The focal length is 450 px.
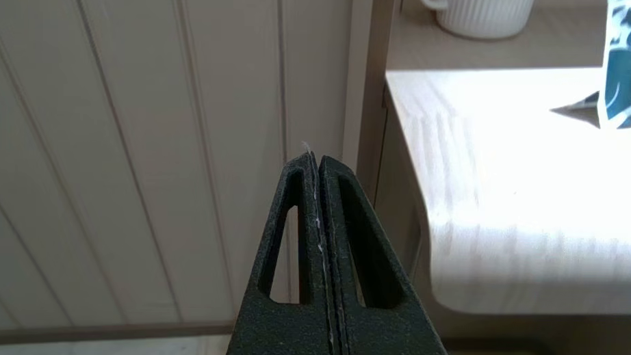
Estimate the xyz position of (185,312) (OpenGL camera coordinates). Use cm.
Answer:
(-24.1, -25.0, -80.1)

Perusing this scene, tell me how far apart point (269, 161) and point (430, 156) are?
0.362 metres

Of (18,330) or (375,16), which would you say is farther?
(18,330)

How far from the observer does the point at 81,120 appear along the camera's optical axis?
55.7 cm

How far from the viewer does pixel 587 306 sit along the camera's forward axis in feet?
0.904

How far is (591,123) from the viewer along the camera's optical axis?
0.323m

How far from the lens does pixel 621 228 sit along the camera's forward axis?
254 millimetres

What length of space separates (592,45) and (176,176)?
1.652ft

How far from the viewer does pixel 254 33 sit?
51.4 cm

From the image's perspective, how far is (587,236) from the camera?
0.251 m

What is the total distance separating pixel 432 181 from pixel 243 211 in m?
0.442

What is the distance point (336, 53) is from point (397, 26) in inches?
4.19

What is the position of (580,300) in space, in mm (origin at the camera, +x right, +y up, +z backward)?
(154, -72, -272)

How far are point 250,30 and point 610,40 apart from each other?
0.347m

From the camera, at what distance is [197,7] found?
1.617 ft

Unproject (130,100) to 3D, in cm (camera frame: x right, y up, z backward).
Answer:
(-23.7, 9.8, -54.9)

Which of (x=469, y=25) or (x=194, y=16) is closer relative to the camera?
(x=469, y=25)

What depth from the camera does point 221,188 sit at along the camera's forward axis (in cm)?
64.0

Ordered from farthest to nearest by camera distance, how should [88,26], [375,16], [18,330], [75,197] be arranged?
[18,330] → [75,197] → [88,26] → [375,16]

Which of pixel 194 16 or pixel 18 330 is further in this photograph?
pixel 18 330

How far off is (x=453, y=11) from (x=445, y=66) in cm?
7.0

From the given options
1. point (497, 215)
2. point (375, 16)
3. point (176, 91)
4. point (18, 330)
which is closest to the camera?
point (497, 215)

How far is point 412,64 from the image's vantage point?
38.8 centimetres
